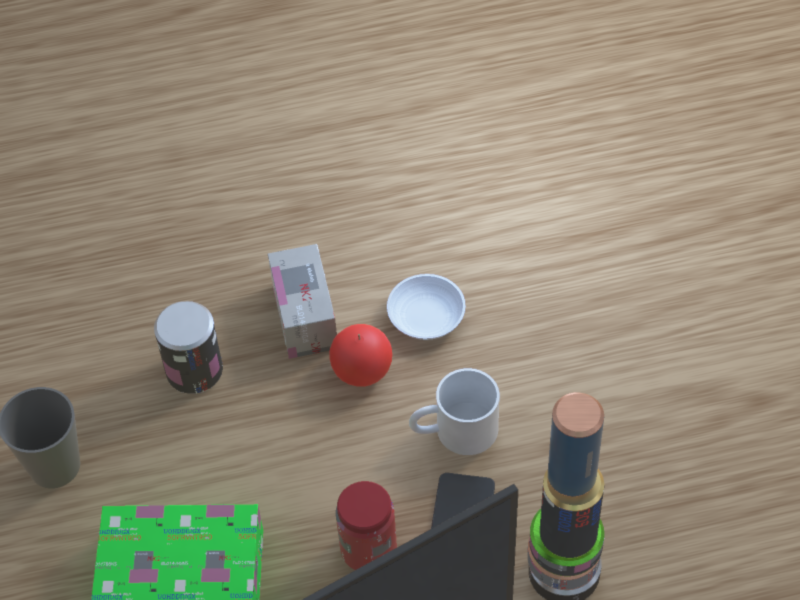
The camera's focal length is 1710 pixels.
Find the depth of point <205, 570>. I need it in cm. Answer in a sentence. The estimated depth of point <205, 570> from the camera is 197 centimetres.
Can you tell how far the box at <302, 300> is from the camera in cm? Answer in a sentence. The camera is separated from the box at <302, 300> by 218 centimetres.
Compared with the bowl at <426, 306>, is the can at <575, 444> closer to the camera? yep
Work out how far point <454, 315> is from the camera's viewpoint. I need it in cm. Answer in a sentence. The depth at point <454, 315> is 224 centimetres.
